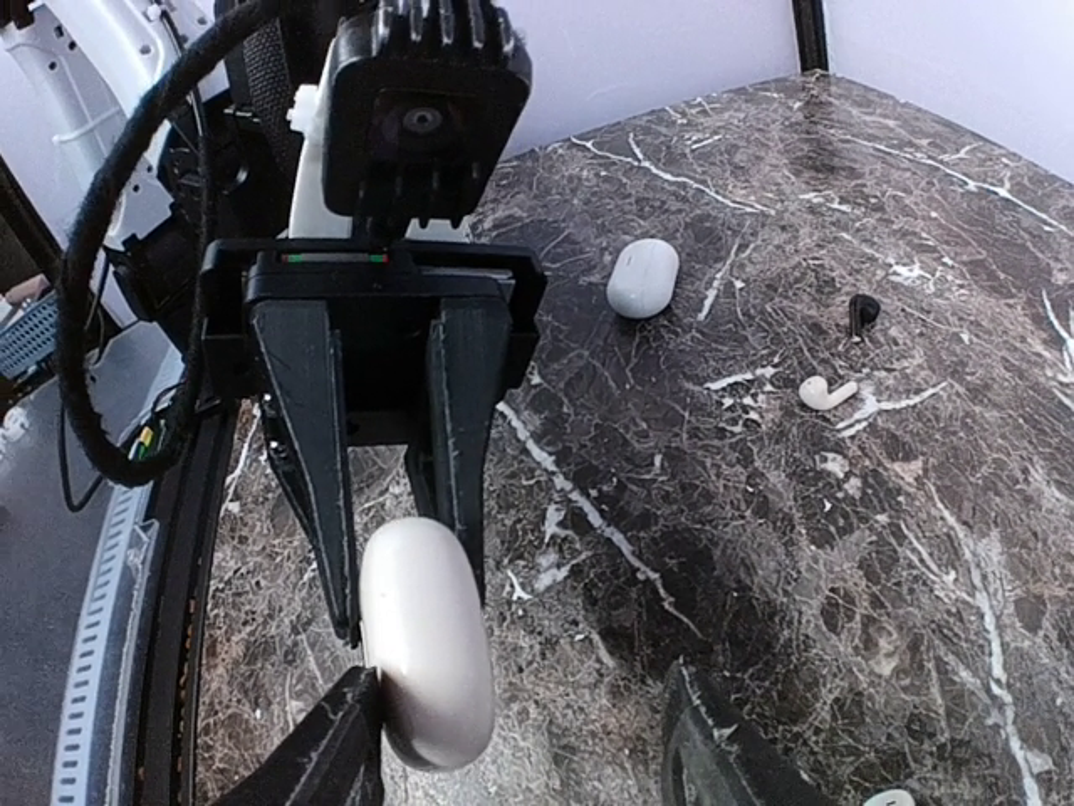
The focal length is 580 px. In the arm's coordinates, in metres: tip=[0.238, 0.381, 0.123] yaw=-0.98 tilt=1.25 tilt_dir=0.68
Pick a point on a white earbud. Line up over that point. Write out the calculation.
White earbud: at (814, 393)
Where the gripper would land: (612, 779)
Offset right in the image ≈ 0.114 m
Offset up in the image ≈ 0.151 m
Image right, in the arm's axes = (cos(yaw), sin(yaw)) = (cos(-0.98), sin(-0.98)) = (0.557, -0.830)
Image up, in the arm's axes = (-sin(yaw), cos(yaw)) = (0.830, 0.557)
Move = offset right × image right + offset up × image up = 0.114 × (0.557, -0.830) + 0.151 × (0.830, 0.557) = (0.189, -0.011) m
Target = tip + move = (0.238, 0.381) + (0.189, -0.011) = (0.427, 0.370) m
Distance to move = √(0.189² + (-0.011)²) = 0.189 m
Lined up before the move (within 0.02 m)? 0.189 ≥ 0.02, so no
